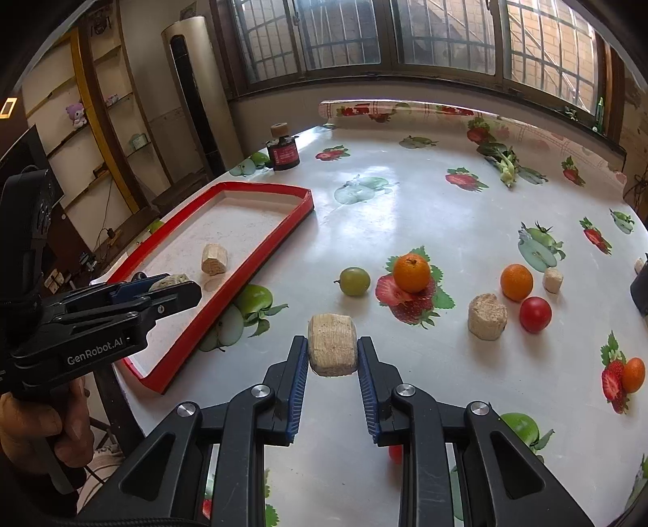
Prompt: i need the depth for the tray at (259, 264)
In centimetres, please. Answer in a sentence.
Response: The distance between the lens and the tray at (259, 264) is 26.4 centimetres.

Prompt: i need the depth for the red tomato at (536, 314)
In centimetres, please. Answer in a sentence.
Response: The distance between the lens and the red tomato at (536, 314) is 16.0 centimetres.

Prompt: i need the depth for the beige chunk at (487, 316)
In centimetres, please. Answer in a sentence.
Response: The distance between the lens and the beige chunk at (487, 316) is 16.5 centimetres.

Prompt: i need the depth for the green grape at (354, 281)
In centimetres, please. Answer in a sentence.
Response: The distance between the lens and the green grape at (354, 281) is 21.6 centimetres.

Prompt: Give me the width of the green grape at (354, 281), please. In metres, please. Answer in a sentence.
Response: From the image, the width of the green grape at (354, 281) is estimated at 0.028 metres.

